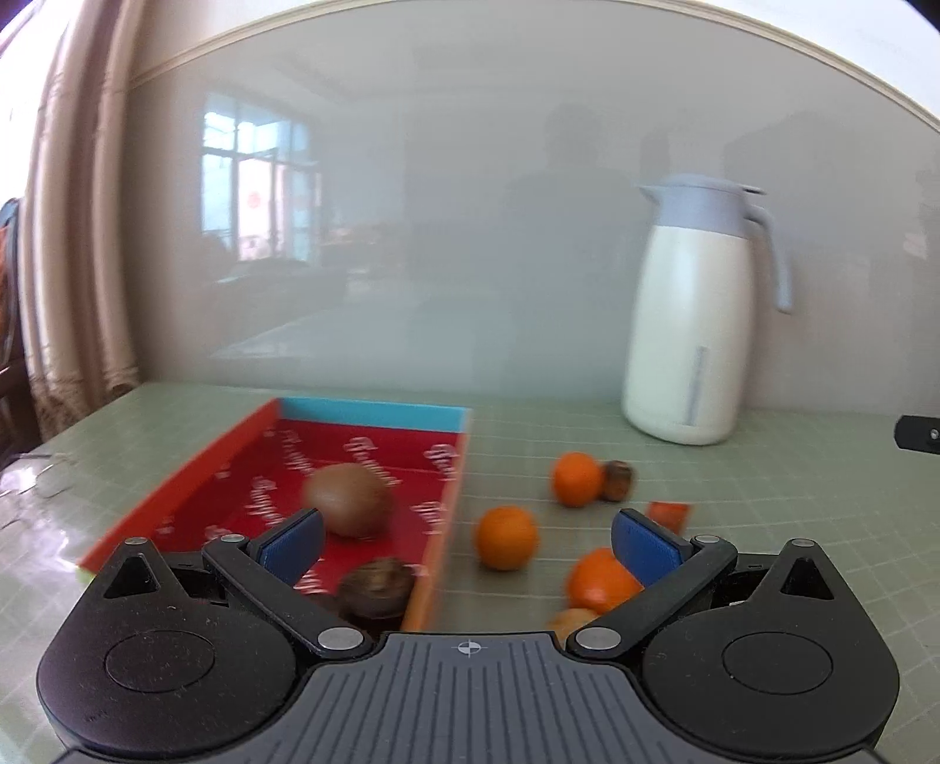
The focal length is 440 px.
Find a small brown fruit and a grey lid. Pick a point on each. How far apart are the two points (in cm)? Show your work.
Small brown fruit: at (618, 479), depth ≈ 30.6 cm
Grey lid: at (700, 205), depth ≈ 33.1 cm
Difference in the image plane ≈ 25.7 cm
Depth difference = 33.1 - 30.6 = 2.5 cm
Total distance = sqrt(difference in the image plane^2 + depth difference^2) = sqrt(25.7^2 + 2.5^2) = 25.8 cm
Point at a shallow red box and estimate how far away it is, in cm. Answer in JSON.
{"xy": [235, 465], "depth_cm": 28.3}
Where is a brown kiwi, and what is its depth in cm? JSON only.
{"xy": [348, 498], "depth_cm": 24.6}
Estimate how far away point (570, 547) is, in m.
0.266
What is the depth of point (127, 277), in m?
0.543
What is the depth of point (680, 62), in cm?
36.4
